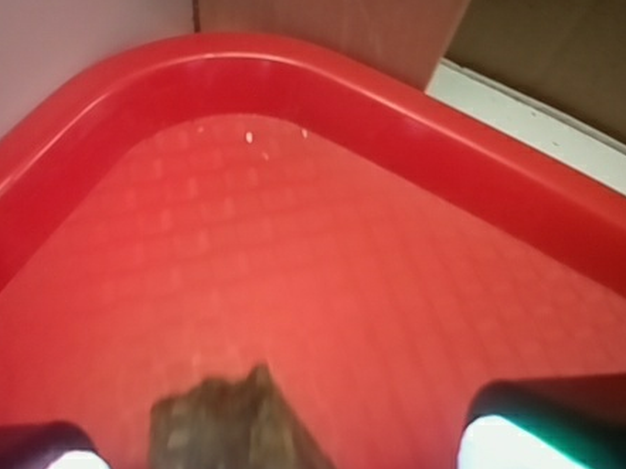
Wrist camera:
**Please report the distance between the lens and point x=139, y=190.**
The camera depth at point x=139, y=190 is 12.3 centimeters.

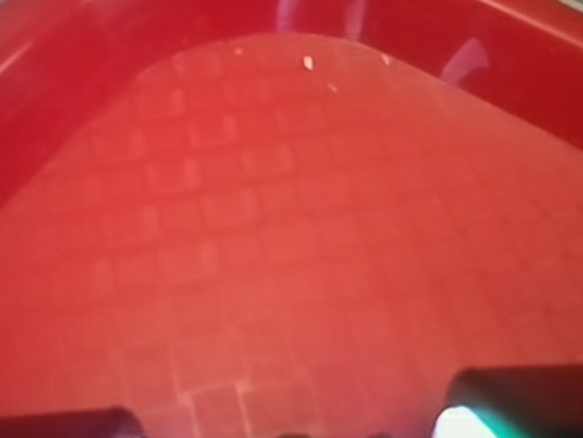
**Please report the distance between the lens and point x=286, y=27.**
The camera depth at point x=286, y=27 is 10.4 centimeters.

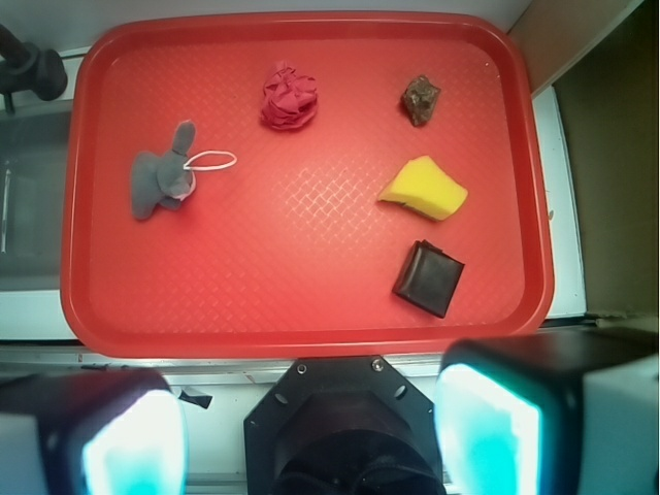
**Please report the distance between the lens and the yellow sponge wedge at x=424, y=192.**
The camera depth at the yellow sponge wedge at x=424, y=192 is 27.1 centimeters.

